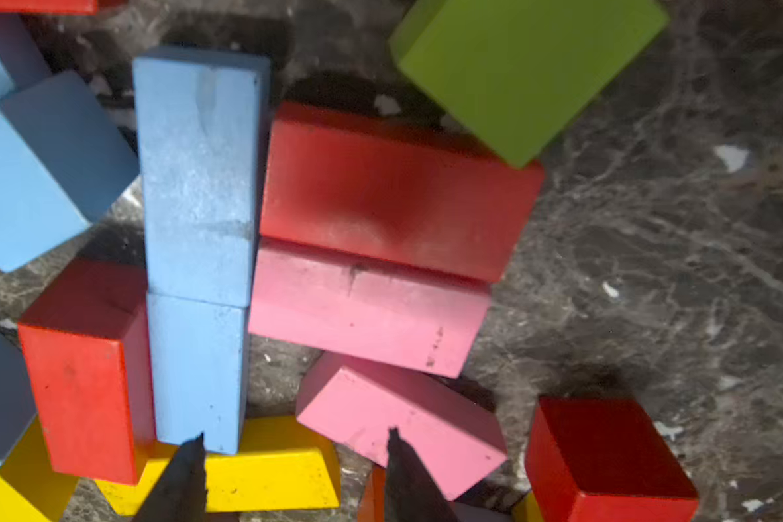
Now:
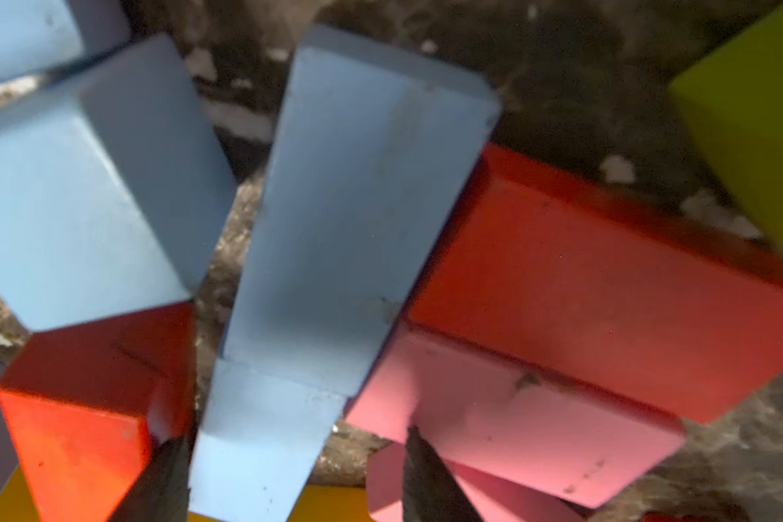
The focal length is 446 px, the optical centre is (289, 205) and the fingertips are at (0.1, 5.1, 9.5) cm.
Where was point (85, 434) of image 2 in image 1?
[78, 357]
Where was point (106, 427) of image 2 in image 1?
[94, 349]
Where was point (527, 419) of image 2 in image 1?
[372, 303]
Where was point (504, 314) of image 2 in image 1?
[321, 218]
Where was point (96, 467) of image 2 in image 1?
[88, 385]
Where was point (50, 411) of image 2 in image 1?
[53, 339]
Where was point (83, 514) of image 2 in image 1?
[79, 430]
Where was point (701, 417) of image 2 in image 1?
[491, 275]
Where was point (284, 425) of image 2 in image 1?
[207, 342]
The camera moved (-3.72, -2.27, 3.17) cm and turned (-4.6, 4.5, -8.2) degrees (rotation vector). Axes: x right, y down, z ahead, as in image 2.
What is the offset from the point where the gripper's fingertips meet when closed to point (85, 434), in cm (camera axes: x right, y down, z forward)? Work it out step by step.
Same point in image 1: (78, 357)
Lens distortion: small
Without the rotation = (78, 357) rotated by (4.6, -4.5, 8.2) degrees = (21, 289)
Parallax in y = 289 - 434 = -145 px
Pixels from centre = 289 - 205 = 84 px
Depth = (focal length · move down - pixels from centre · move ahead) / parallax = (446 · (-2.27) - 84 · 3.17) / (-145) = (-1012.42 - 266.28) / (-145) = -1278.7 / (-145) = 8.8 cm
Right of the camera ≈ -4.1 cm
Down from the camera ≈ 4.2 cm
Offset = (right, down, depth) - fingertips = (-4.1, 4.2, 8.8) - (0.1, 5.1, 9.5) = (-4.2, -0.9, -0.7) cm
Would the fingertips close on that exact spot? maybe
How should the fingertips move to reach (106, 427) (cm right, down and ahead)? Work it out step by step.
Same point in image 1: (94, 349)
Lens distortion: small
Without the rotation = (94, 349) rotated by (4.6, -4.5, 8.2) degrees = (39, 283)
Parallax in y = 283 - 427 = -144 px
Pixels from centre = 283 - 205 = 78 px
Depth = (focal length · move down - pixels from centre · move ahead) / parallax = (446 · (-2.27) - 78 · 3.17) / (-144) = (-1012.42 - 247.26) / (-144) = -1259.68 / (-144) = 8.7 cm
Right of the camera ≈ -3.6 cm
Down from the camera ≈ 4.1 cm
Offset = (right, down, depth) - fingertips = (-3.6, 4.1, 8.7) - (0.1, 5.1, 9.5) = (-3.7, -1.0, -0.8) cm
Would the fingertips close on that exact spot? maybe
